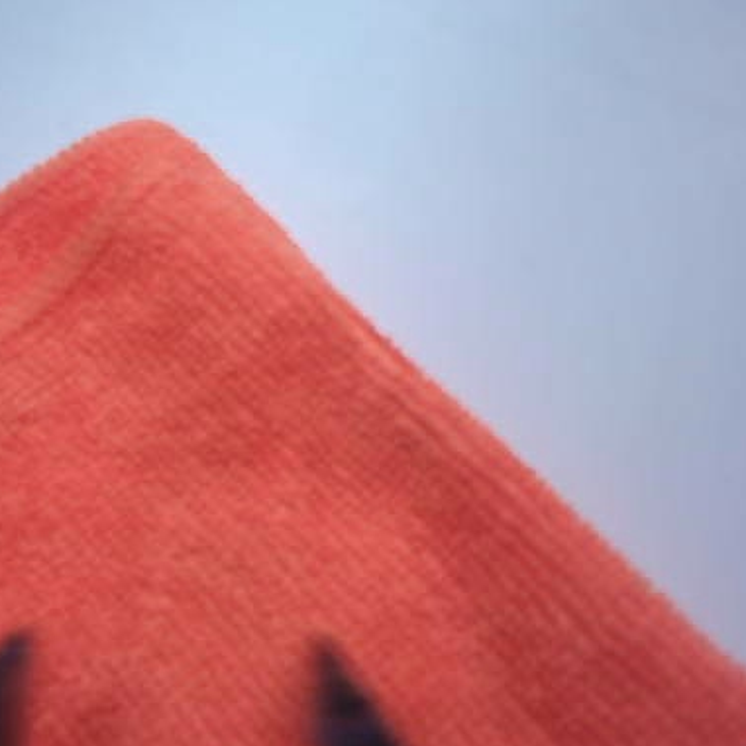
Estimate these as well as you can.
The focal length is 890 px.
- I need the distance from the fingertips to the cloth at pixel 158,487.
a. 10 millimeters b. 21 millimeters c. 5 millimeters d. 44 millimeters
- d. 44 millimeters
